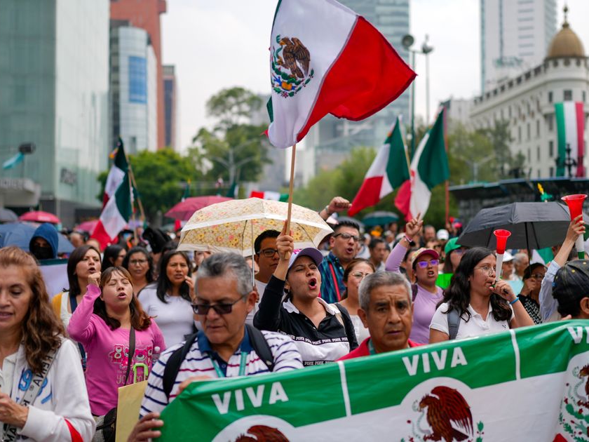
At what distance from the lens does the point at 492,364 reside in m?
3.89

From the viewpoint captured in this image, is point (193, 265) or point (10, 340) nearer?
point (10, 340)

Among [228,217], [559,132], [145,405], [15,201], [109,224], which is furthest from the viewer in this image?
[15,201]

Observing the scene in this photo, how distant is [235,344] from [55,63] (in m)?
57.5

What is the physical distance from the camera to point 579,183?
2133 centimetres

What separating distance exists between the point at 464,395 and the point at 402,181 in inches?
389

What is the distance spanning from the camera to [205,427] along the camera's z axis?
11.5 feet

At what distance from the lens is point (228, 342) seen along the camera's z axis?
11.7 ft

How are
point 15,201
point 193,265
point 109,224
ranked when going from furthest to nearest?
point 15,201, point 109,224, point 193,265

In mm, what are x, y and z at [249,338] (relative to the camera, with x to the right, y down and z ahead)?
(-193, 503, 3594)

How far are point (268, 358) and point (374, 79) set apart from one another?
236 cm

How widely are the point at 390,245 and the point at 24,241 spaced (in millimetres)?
5593

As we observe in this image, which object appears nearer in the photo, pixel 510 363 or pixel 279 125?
pixel 510 363

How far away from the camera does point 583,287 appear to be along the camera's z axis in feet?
14.8

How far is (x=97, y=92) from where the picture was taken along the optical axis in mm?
74608

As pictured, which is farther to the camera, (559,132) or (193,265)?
(559,132)

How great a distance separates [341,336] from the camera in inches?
201

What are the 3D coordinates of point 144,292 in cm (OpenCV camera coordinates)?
(-123, 59, 691)

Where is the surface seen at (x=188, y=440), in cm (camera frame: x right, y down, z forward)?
(-44, 91, 349)

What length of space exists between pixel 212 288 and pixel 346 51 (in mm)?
2255

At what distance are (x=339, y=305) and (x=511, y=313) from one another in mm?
1179

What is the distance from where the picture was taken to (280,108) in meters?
5.26

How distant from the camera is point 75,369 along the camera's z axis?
11.7ft
